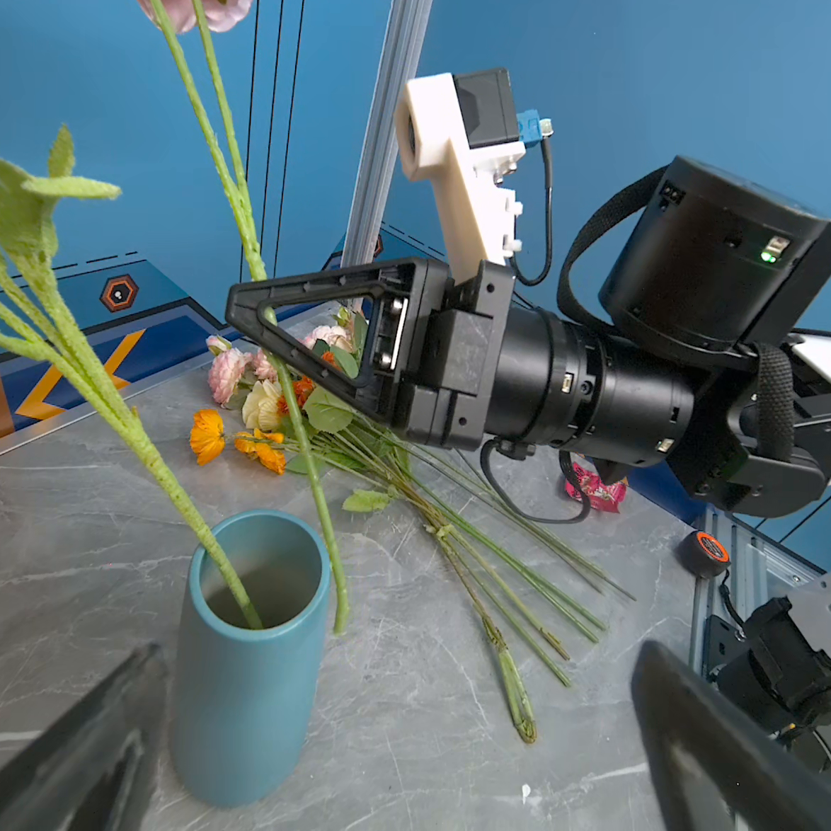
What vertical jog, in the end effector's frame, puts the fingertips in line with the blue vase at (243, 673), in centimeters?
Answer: Go 13 cm down.
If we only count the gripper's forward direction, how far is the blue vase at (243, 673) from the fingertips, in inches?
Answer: Approx. 4 in.
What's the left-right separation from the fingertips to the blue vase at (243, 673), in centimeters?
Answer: Looks like 8 cm to the left.
